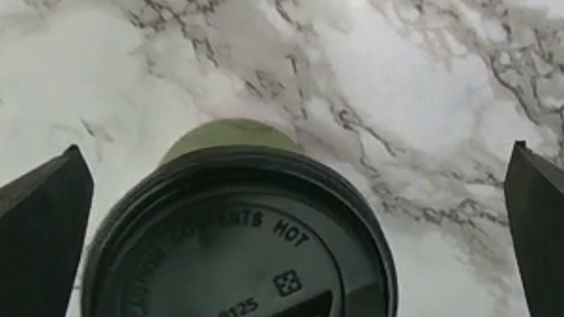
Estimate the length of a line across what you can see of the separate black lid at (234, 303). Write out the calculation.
Real size: about 8.5 cm
Edges: (83, 303), (396, 303)
Size in pixels = 396 - 83 = 313 px
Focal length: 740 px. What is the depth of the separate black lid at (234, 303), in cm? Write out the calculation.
Depth = focal length * real size / size in pixels = 740 * 8.5 / 313 = 20.1 cm
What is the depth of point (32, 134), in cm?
29.7
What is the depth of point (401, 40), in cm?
31.2
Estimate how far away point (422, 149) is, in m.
0.32
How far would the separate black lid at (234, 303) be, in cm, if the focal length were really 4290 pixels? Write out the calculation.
Depth = focal length * real size / size in pixels = 4290 * 8.5 / 313 = 116.5 cm
